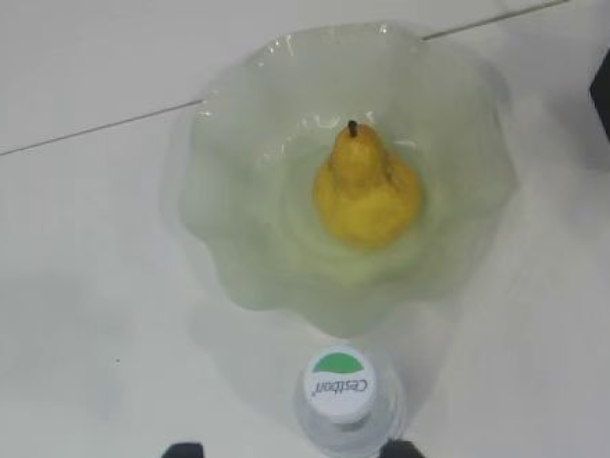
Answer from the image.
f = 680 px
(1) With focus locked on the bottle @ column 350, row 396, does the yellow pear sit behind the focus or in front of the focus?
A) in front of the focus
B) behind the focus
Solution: B) behind the focus
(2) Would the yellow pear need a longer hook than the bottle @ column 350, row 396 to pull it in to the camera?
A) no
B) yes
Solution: B) yes
